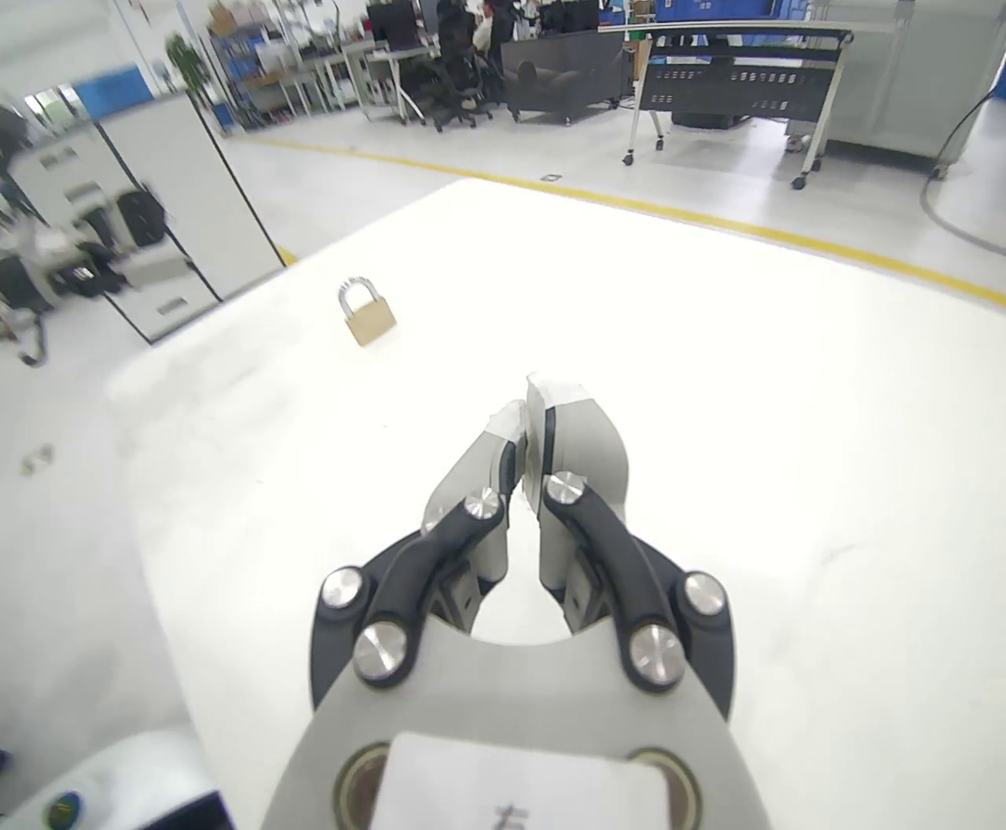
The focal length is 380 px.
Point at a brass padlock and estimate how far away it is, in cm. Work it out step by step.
Position in the image: (372, 318)
Opposite edges: (347, 318), (382, 297)
Apparent span = sqrt((382 - 347)^2 + (318 - 297)^2) = 41 px
Physical span ≈ 4.1 cm
Depth = focal length * physical span / apparent span = 380 * 4.1 / 41 = 38.0 cm
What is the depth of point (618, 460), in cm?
9.2
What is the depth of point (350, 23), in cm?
382.4
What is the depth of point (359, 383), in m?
0.343
